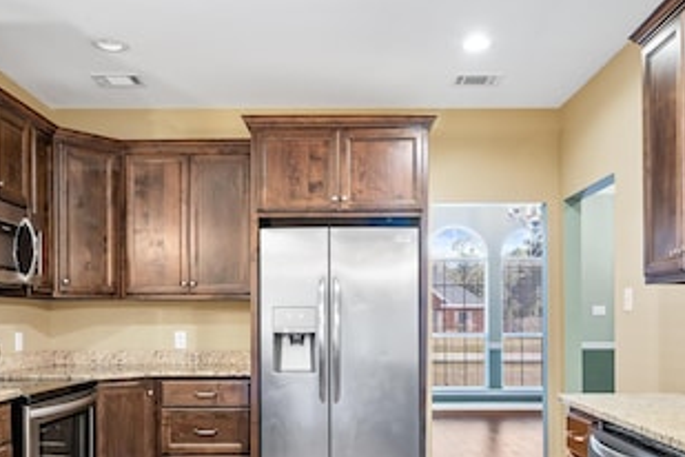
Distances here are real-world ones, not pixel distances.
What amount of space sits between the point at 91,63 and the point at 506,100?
2.65 m

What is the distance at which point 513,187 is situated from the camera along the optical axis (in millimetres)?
4534

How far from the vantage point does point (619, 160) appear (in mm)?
3648

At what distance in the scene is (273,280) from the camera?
360 centimetres

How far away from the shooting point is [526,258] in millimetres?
8819

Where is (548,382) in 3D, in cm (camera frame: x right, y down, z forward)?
(143, 108, 428)

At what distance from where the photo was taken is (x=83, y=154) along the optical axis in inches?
159

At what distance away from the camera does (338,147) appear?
373cm

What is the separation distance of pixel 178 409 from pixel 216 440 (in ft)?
0.97

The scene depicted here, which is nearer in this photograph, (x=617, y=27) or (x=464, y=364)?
(x=617, y=27)

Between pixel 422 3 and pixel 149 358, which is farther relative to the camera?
pixel 149 358

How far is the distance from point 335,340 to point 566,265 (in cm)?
182

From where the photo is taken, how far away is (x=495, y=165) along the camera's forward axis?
15.0 ft

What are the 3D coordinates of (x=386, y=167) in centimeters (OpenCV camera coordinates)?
(26, -33, 372)

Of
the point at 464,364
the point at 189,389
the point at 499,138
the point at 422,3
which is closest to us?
the point at 422,3

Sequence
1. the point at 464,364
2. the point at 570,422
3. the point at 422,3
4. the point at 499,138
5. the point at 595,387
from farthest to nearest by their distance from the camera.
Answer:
the point at 464,364 → the point at 595,387 → the point at 499,138 → the point at 422,3 → the point at 570,422

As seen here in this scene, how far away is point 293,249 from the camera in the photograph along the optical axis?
11.8ft

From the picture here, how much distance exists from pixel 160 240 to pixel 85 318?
2.70 feet

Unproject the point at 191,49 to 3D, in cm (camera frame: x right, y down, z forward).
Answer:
(-83, -95, 364)

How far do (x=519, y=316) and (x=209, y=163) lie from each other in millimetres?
5820

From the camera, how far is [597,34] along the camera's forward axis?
3485 millimetres

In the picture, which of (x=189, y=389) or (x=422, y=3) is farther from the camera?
(x=189, y=389)

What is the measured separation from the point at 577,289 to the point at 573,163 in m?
0.85
